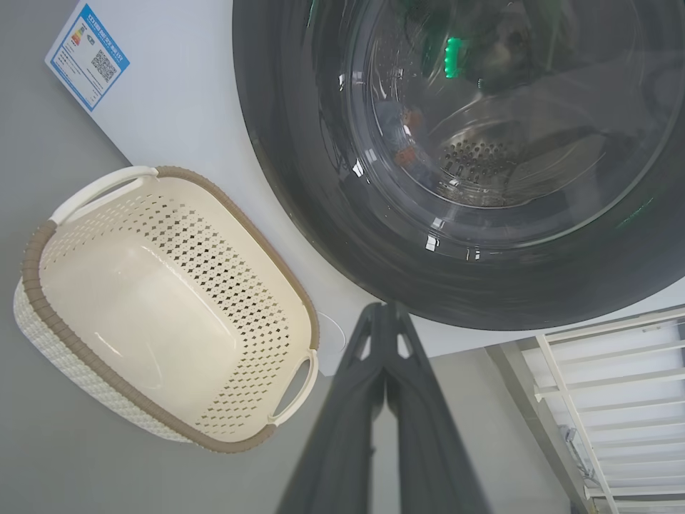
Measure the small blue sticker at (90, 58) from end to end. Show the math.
Physical size ≈ 7.3 cm
Opposite edges: (67, 32), (112, 84)
Apparent size = √((112 − 67)² + (84 − 32)²) = 69 px
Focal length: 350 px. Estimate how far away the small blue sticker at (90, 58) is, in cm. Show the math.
Depth = focal length × physical size ÷ apparent size = 350 × 7.3 ÷ 69 = 37.0 cm
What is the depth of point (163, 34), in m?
0.340
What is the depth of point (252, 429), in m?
0.374
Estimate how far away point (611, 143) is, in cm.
31.9
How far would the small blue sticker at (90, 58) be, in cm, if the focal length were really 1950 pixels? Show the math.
Depth = focal length × physical size ÷ apparent size = 1950 × 7.3 ÷ 69 = 206.3 cm
